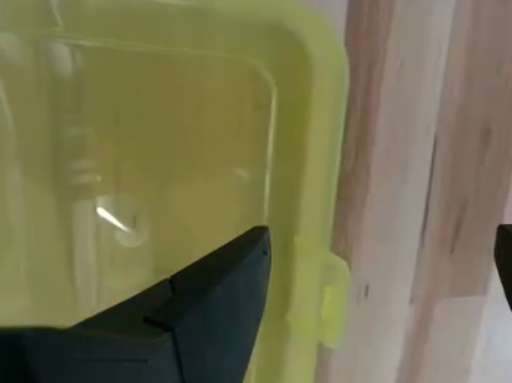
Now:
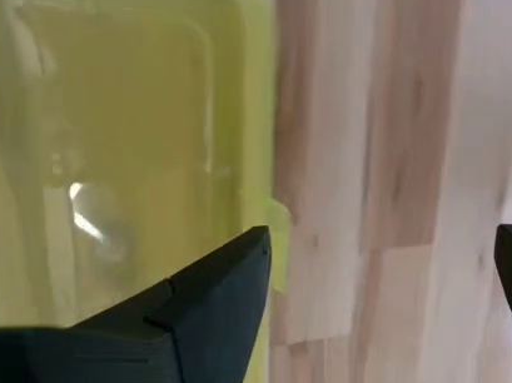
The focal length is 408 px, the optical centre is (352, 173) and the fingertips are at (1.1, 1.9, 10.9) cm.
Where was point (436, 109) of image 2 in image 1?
[502, 154]
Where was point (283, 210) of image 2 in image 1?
[341, 264]
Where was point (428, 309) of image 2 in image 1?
[477, 361]
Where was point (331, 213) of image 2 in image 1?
[386, 262]
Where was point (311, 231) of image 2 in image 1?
[362, 280]
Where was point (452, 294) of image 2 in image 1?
[502, 345]
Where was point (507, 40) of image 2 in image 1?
out of view
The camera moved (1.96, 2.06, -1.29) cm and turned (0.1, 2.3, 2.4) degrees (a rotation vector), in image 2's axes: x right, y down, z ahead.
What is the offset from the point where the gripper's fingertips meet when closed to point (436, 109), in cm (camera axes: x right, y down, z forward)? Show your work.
In image 1: (502, 154)
Lens distortion: small
Without the rotation = (502, 154) rotated by (-0.1, -2.3, -2.4) degrees = (483, 149)
Parallax in x = 483 − 436 = 47 px
Pixels from centre = 483 − 352 = 131 px
Depth = (focal length × move right − pixels from centre × move ahead) ÷ parallax = (408 × 1.96 − 131 × (-1.29)) ÷ 47 = (799.68 − (-168.99)) ÷ 47 = 968.67 ÷ 47 = 20.6 cm
Right of the camera = (x − centre x) × depth ÷ focal length = (436 − 352) × 20.6 ÷ 408 = 4.2 cm
Down from the camera = (y − centre y) × depth ÷ focal length = (109 − 173) × 20.6 ÷ 408 = -3.2 cm
Offset = (right, down, depth) − fingertips = (4.2, -3.2, 20.6) − (1.1, 1.9, 10.9) = (3.1, -5.1, 9.7) cm
Is that point where the fingertips would close? no
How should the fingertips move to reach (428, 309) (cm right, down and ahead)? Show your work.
In image 1: (477, 361)
Lens distortion: small
Without the rotation = (477, 361) rotated by (-0.1, -2.3, -2.4) degrees = (467, 355)
Parallax in y = 355 − 309 = 46 px
Pixels from centre = 355 − 173 = 182 px
Depth = (focal length × move down − pixels from centre × move ahead) ÷ parallax = (408 × 2.06 − 182 × (-1.29)) ÷ 46 = (840.48 − (-234.78)) ÷ 46 = 1075.26 ÷ 46 = 23.4 cm
Right of the camera = (x − centre x) × depth ÷ focal length = (428 − 352) × 23.4 ÷ 408 = 4.4 cm
Down from the camera = (y − centre y) × depth ÷ focal length = (309 − 173) × 23.4 ÷ 408 = 7.8 cm
Offset = (right, down, depth) − fingertips = (4.4, 7.8, 23.4) − (1.1, 1.9, 10.9) = (3.3, 5.9, 12.5) cm
Is that point where the fingertips would close? no
